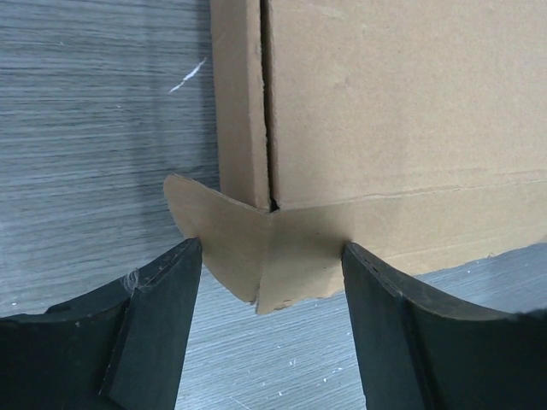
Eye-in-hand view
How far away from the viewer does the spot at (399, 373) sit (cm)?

8.2

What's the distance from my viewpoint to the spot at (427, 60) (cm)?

14.1

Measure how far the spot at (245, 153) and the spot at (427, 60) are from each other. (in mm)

89

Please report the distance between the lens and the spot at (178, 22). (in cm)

15.7

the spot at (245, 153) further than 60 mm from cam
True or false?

true

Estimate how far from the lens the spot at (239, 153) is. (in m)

0.131

